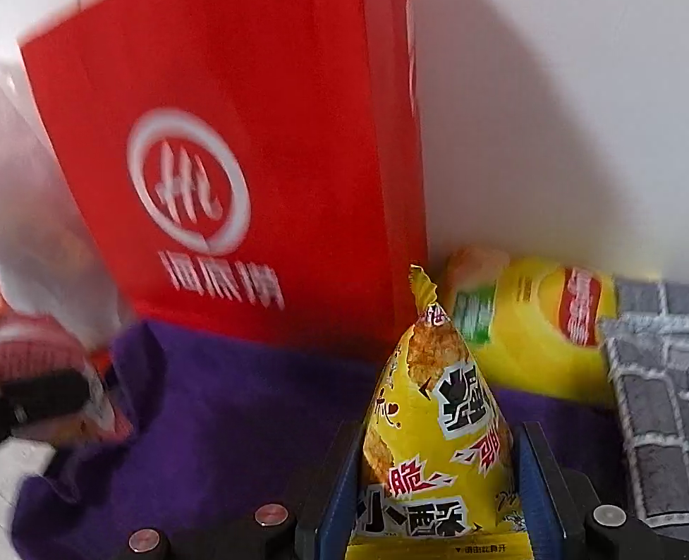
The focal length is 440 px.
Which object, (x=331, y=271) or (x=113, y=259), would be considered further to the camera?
(x=113, y=259)

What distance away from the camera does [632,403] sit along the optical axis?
0.586ft

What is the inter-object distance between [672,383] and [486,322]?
0.122m

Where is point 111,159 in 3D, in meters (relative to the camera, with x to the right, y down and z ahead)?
(-0.142, -0.073, 0.226)

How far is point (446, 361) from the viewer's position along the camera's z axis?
0.094m

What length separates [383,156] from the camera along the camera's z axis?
0.178 m

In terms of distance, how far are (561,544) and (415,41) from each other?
25.6 centimetres

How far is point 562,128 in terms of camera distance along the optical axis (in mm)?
246

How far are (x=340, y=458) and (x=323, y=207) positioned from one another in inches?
5.05

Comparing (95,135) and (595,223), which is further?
(595,223)

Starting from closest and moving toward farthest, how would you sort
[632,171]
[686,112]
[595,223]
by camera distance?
[686,112]
[632,171]
[595,223]

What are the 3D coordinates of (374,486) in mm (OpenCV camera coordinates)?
(6, 49, 97)

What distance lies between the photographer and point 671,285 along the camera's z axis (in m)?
0.234

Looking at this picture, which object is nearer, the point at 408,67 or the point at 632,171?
the point at 408,67

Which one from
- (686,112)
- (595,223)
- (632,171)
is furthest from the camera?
(595,223)

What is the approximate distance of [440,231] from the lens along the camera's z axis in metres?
0.324

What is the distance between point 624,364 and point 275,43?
0.753 feet

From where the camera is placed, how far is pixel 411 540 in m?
0.090

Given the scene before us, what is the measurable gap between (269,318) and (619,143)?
0.837ft

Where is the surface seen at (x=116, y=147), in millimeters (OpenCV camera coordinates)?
(-135, -77, 219)

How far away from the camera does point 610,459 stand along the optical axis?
0.188 m

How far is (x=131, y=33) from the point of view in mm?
166

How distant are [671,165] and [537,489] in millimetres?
267
